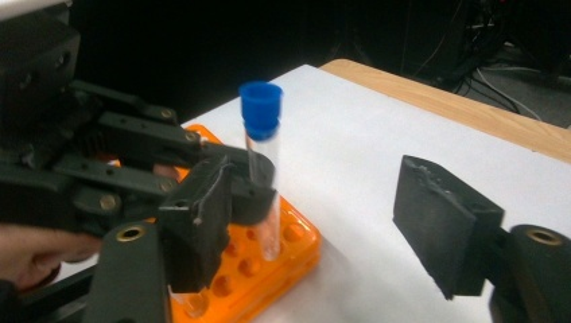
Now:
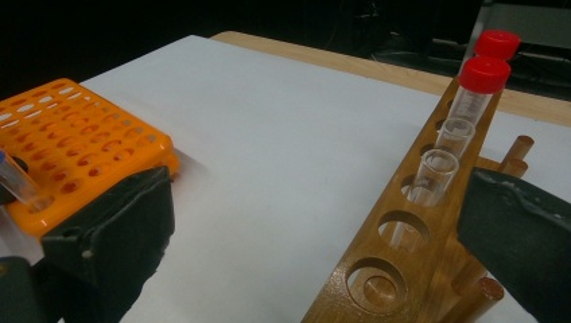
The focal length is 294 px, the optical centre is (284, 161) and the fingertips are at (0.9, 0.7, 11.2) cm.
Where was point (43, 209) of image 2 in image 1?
[201, 314]
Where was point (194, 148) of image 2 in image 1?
[331, 230]
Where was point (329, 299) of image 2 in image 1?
out of view
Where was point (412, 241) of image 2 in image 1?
out of view
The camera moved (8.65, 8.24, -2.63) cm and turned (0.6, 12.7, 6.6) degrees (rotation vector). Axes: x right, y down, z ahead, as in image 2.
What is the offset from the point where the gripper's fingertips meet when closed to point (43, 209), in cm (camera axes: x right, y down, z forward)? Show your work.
Same point in image 1: (201, 314)
Lens distortion: small
With the camera's turn undone = (201, 314) rotated by (-0.6, -12.7, -6.6) degrees = (145, 345)
Shift in y = 345 − 209 = 136 px
Pixels from centre = 345 − 161 = 184 px
Depth = (focal length × move down − pixels from centre × move ahead) / shift = (294 × 8.24 − 184 × (-2.63)) / 136 = (2422.56 − (-483.92)) / 136 = 2906.48 / 136 = 21.4 cm
Right of the camera ≈ -17.8 cm
Down from the camera ≈ 3.5 cm
Offset = (right, down, depth) − fingertips = (-17.8, 3.5, 21.4) − (0.9, 0.7, 11.2) = (-18.7, 2.8, 10.2) cm
Between the fingers? no
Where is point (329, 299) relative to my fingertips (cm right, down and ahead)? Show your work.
Same point in image 1: out of view, so can't triangulate
Depth ≈ 11.3 cm
Right of the camera = (x − centre x) × depth / focal length = (329 − 284) × 11.3 / 294 = 1.7 cm
Down from the camera = (y − centre y) × depth / focal length = (299 − 161) × 11.3 / 294 = 5.3 cm
Offset = (right, down, depth) − fingertips = (1.7, 5.3, 11.3) − (0.9, 0.7, 11.2) = (0.8, 4.6, 0.1) cm
Between the fingers? no
